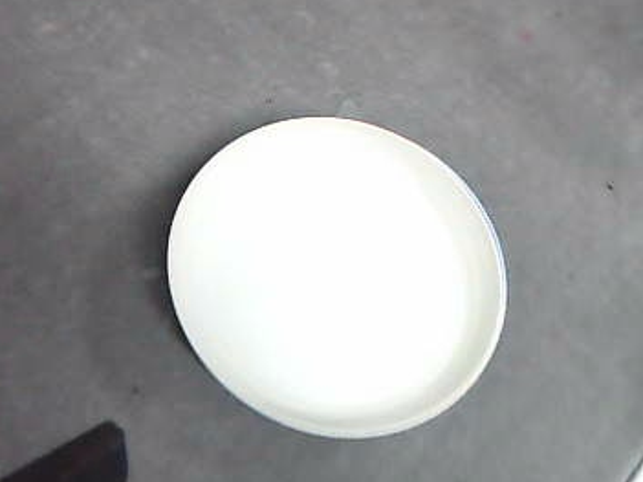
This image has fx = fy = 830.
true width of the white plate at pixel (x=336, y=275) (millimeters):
205
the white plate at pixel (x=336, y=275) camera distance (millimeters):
512
